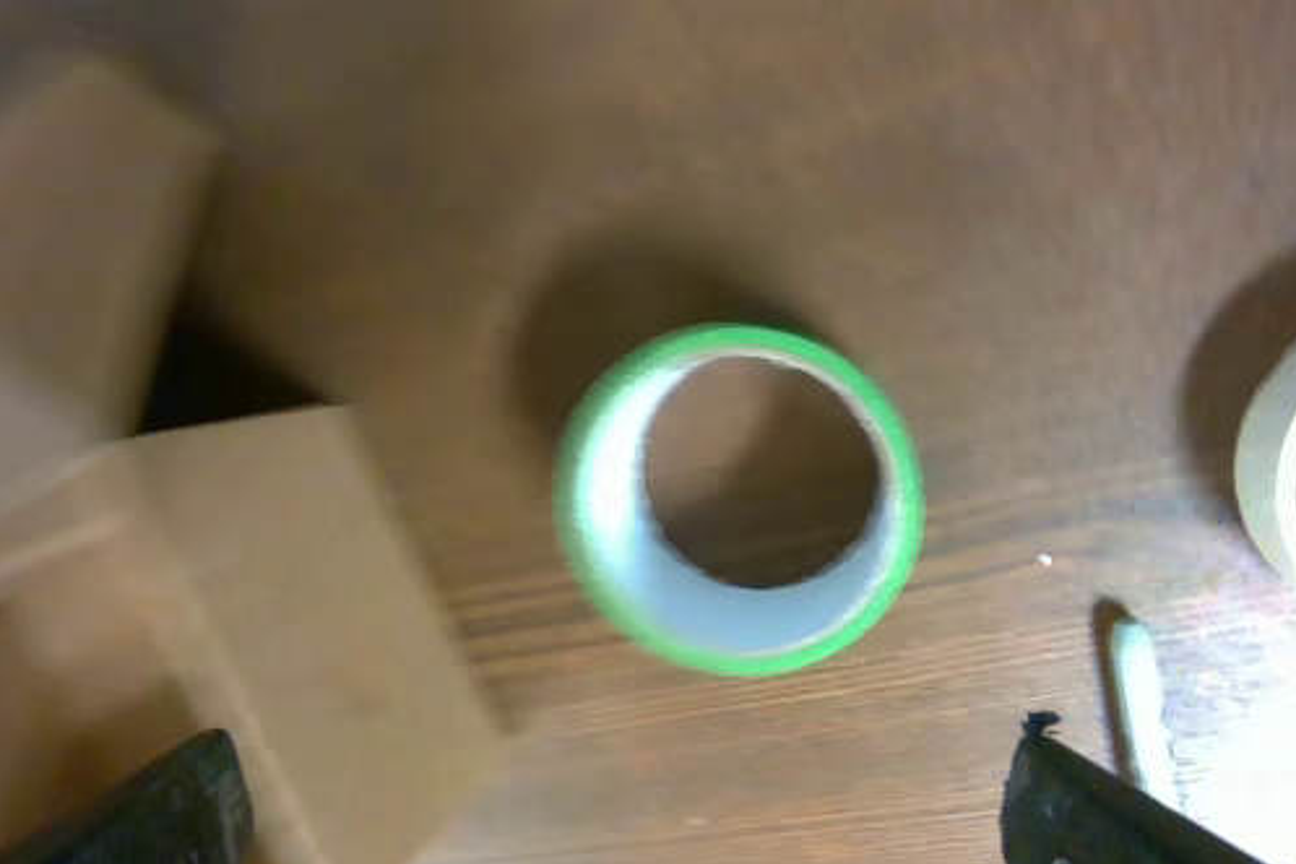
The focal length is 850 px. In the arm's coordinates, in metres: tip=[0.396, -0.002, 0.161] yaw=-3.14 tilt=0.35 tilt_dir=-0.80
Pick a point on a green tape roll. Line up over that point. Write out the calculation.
Green tape roll: at (729, 628)
Spot straight below the gripper: (766, 483)
Error right in the image ≈ -0.006 m
Error up in the image ≈ -0.035 m
Image right, in the arm's axes = (cos(yaw), sin(yaw)) = (cos(-3.14), sin(-3.14)) = (-1.000, -0.002)
Image up, in the arm's axes = (-sin(yaw), cos(yaw)) = (0.002, -1.000)
Move = error right * image right + error up * image up = -0.006 * (-1.000, -0.002) + (-0.035) * (0.002, -1.000) = (0.006, 0.035) m
Goal = tip + move = (0.396, -0.002) + (0.006, 0.035) = (0.402, 0.033) m
Distance to move = sqrt(0.006^2 + 0.035^2) = 0.036 m
Lined up already (within 0.02 m)? 0.036 >= 0.02, so no
